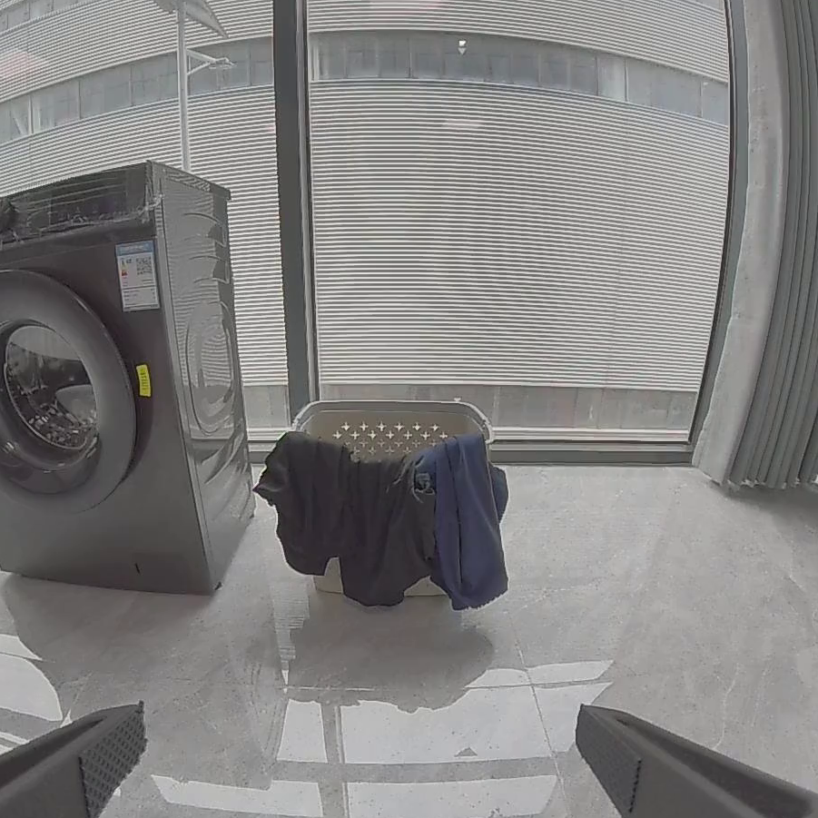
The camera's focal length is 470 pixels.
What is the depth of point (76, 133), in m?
1.194
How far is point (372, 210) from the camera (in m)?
1.319
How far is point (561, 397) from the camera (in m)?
1.544
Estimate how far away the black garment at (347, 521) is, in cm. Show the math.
Actual size ≈ 28.4 cm
Opposite edges: (272, 506), (434, 539)
Size in pixels = √((434 - 272)² + (539 - 506)²) = 165 px
Distance = focal length × actual size / size in pixels = 470 × 28.4 / 165 = 80.9 cm
